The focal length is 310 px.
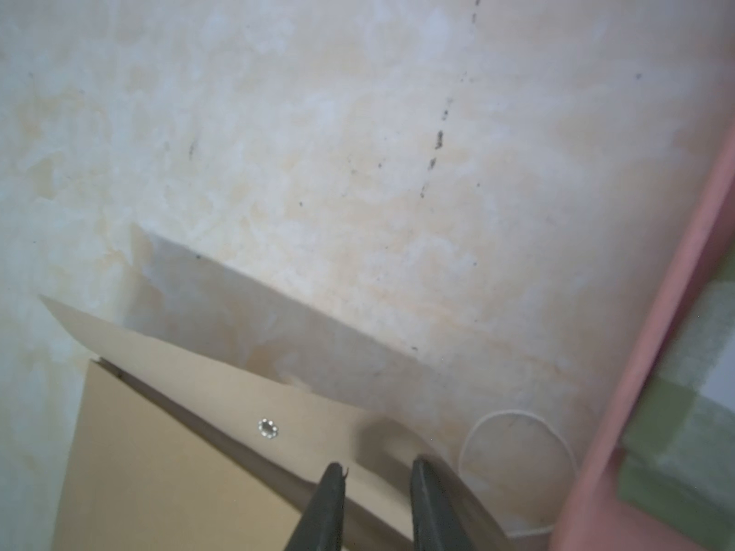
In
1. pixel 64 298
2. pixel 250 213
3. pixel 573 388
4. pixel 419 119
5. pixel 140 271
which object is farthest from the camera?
pixel 64 298

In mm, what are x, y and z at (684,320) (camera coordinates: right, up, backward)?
(80, -10, -74)

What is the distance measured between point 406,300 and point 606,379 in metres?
0.062

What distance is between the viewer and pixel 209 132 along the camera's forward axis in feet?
0.511

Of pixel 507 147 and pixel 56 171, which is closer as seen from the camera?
pixel 507 147

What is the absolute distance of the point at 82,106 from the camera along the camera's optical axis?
20.1cm

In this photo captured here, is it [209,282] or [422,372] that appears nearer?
[422,372]

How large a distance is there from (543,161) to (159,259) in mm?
174

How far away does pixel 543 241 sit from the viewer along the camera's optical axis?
0.307 ft

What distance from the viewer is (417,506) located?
0.257 feet

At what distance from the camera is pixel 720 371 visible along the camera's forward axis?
2.54 inches

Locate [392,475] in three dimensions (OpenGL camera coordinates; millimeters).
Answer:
(8, -61, -97)

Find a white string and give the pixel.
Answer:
(513, 412)

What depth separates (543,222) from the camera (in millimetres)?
94

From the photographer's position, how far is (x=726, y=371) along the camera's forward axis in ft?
0.210

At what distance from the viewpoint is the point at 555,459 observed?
86mm

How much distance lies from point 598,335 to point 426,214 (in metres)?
0.063

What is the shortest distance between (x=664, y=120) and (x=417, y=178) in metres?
0.071
